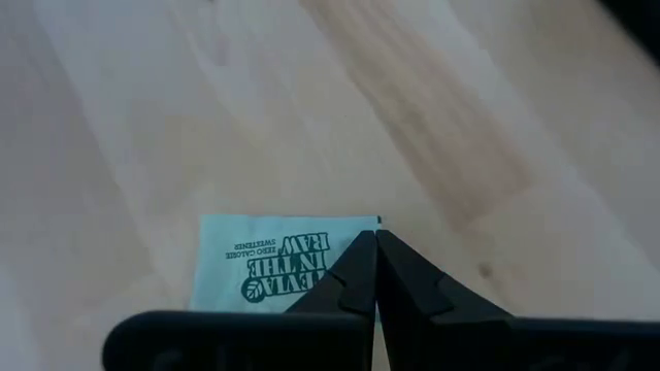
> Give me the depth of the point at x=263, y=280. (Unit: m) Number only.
0.105
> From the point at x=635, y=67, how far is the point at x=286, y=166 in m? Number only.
0.122
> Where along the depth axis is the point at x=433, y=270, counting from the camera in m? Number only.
0.075
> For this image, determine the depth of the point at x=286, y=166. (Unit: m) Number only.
0.112
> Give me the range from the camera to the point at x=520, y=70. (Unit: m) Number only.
0.113
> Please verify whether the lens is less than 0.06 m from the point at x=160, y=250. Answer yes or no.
No.
